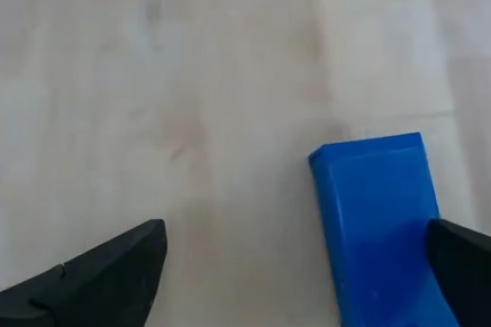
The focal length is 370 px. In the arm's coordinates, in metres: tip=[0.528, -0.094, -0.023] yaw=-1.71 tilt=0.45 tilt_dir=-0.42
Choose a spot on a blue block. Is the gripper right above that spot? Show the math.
Blue block: pixel (381, 233)
Spot straight below the gripper: (285, 228)
Offset right in the picture ≈ 0.026 m
Offset up in the picture ≈ 0.000 m
Picture right, in the arm's axes = (cos(yaw), sin(yaw)) = (cos(-1.71), sin(-1.71)) = (-0.139, -0.990)
Picture up, in the arm's axes = (-sin(yaw), cos(yaw)) = (0.990, -0.139)
Move = offset right × picture right + offset up × picture up = 0.026 × (-0.139, -0.990) + 0.000 × (0.990, -0.139) = (-0.004, -0.026) m
Target = tip + move = (0.528, -0.094) + (-0.004, -0.026) = (0.524, -0.120) m
Length of the move = √((-0.004)² + (-0.026)²) = 0.026 m
Lined up (within 0.02 m)? 0.026 ≥ 0.02, so no
